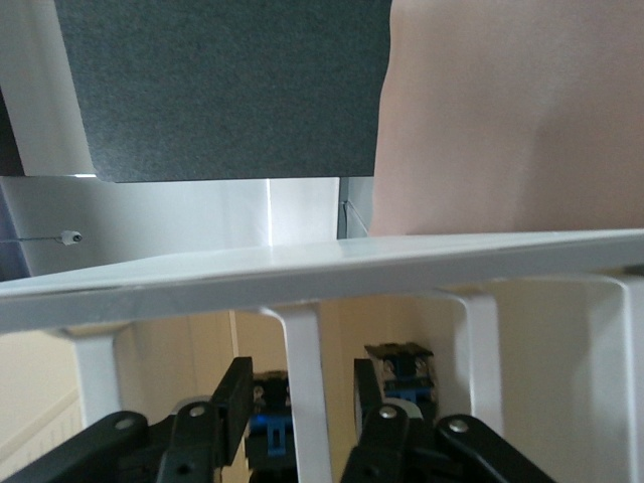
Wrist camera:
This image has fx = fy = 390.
Tell me the distance from the camera to the white handle bar at pixel (305, 386). In cm, please. Reply in plain English.
Answer: Maybe 13.9 cm.
Distance of pixel (579, 121) relative to the white handle bar at pixel (305, 386) in cm? Reply in plain English.
Answer: Just about 20.2 cm.
Pixel (579, 121) closer than 16 cm to the lens? Reply YES or NO.
Answer: NO
Given pixel (185, 318) and pixel (472, 259), return the one closer to the camera. Reply in plain English.
Answer: Should be pixel (472, 259).
Depth of pixel (502, 415) from the viewer in cm? Reply in plain English.
Answer: Somewhere near 14.8 cm.
What's the z-distance of pixel (483, 311) from the camera in cm? Reply in plain English.
Answer: 14.4 cm from the camera.
